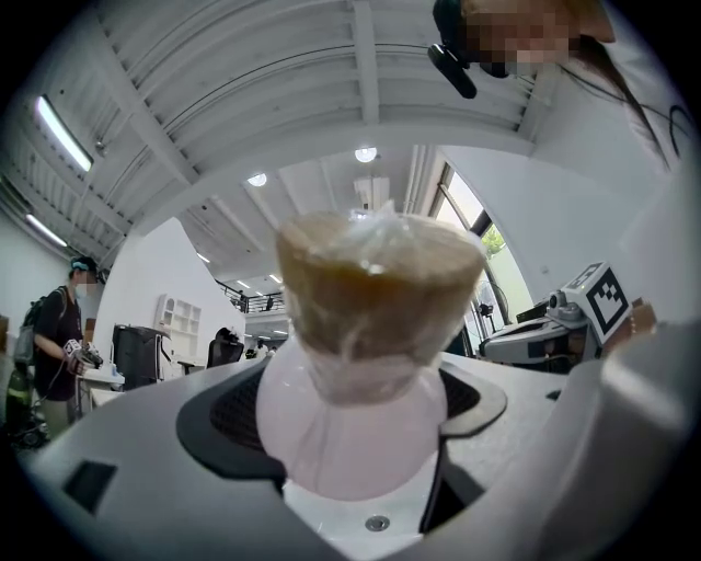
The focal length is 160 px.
> What's the depth to the surface at 216,229 (m)?
5.98 m.
> What distance is the surface at 360,147 from the camera at (m)?
1.20 m.
> Find the distance between the surface at 334,170 and the camera. Use m.
4.76 m.
> From the surface at 288,139, how far is the surface at 322,194 (m)?
5.04 m.
> Guess how far the surface at 288,139 is from the lens. Use m.
1.11 m.
> How far off is the surface at 315,209 from whoever took this picture (m)?
6.35 m.
> Where along the depth axis is the surface at 322,194, counting from the camera (m)?
5.74 m.
> How far would I have to move to get from the surface at 315,209 to the surface at 223,197 in a straight line (m)?
3.63 m.
